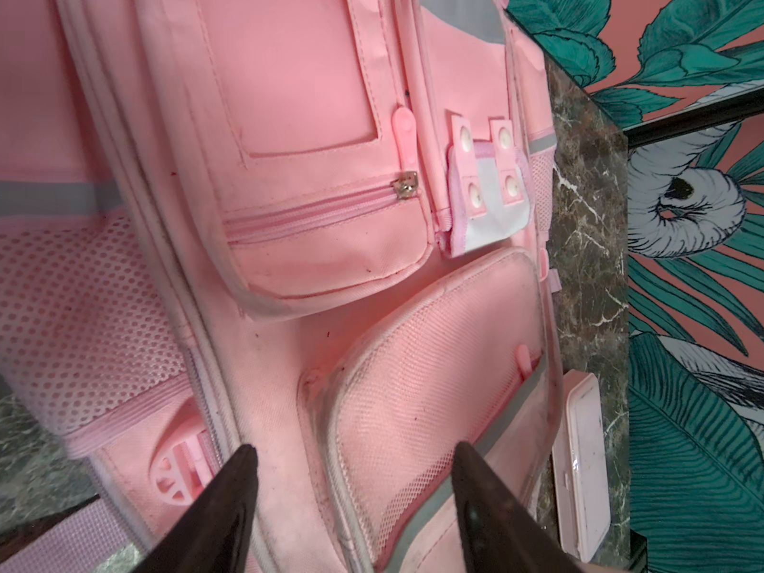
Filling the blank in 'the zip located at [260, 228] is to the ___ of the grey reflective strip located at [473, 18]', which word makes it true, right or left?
left

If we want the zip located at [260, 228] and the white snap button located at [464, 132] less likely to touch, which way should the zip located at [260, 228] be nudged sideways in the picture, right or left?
left

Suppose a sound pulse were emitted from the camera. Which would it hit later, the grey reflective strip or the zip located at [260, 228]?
the grey reflective strip

